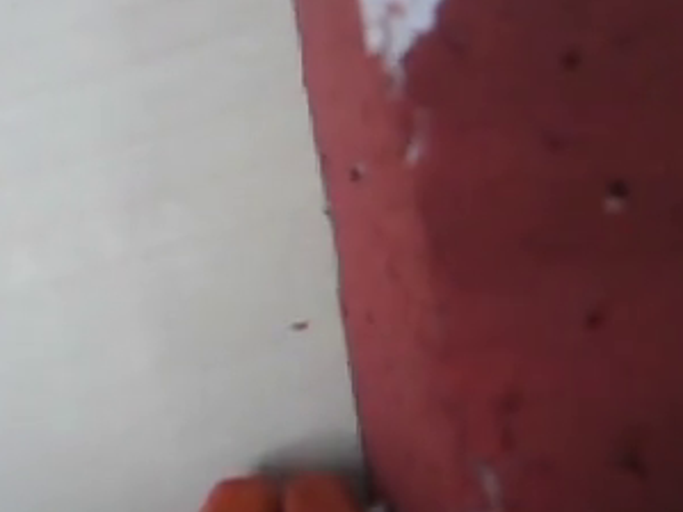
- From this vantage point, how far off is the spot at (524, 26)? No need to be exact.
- 7 cm
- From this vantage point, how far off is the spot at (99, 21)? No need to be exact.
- 12 cm
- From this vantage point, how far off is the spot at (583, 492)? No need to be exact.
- 8 cm
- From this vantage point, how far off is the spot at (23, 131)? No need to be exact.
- 12 cm
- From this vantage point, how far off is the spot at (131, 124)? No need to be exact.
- 12 cm
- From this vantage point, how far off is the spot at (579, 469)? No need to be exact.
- 8 cm
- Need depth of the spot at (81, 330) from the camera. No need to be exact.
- 12 cm
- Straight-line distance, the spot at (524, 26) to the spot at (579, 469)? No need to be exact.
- 3 cm
